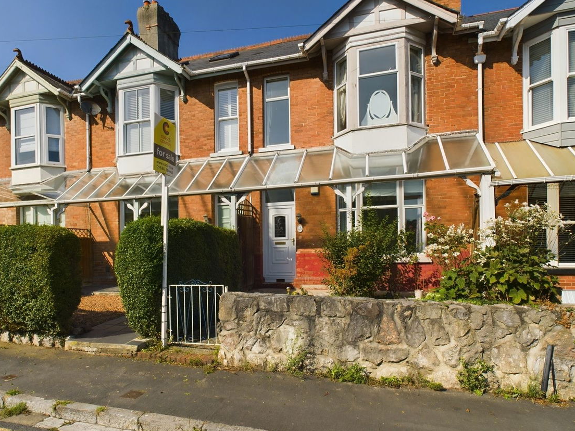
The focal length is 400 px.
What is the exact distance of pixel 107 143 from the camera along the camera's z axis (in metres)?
13.6

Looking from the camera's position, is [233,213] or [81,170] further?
[81,170]

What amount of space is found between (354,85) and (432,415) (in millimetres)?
8528

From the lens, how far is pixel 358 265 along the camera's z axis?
7.90m

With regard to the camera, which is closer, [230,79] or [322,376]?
[322,376]

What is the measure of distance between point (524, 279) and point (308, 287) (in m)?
5.93

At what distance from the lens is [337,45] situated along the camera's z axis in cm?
1133

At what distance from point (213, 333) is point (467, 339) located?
4.37 metres

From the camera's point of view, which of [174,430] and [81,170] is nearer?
[174,430]

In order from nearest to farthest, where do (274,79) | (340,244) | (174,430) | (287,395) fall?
1. (174,430)
2. (287,395)
3. (340,244)
4. (274,79)

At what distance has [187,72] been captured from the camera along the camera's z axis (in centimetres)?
1245

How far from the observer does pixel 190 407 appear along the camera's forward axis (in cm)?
461

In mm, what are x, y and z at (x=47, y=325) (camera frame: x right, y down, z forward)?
(-4174, 1914, 6696)

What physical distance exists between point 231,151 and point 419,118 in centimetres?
550

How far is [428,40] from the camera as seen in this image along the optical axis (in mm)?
11053

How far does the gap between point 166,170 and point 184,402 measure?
149 inches

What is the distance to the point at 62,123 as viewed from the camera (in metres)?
14.1

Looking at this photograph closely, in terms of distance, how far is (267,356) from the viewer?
18.8ft

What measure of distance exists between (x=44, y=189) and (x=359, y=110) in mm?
10690

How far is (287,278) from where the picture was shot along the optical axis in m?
11.5

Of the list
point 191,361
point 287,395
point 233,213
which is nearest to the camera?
point 287,395

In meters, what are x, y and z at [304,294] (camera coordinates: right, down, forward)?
(0.25, 1.20, 6.05)

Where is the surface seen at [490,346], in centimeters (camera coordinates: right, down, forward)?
(254, 165, 510)
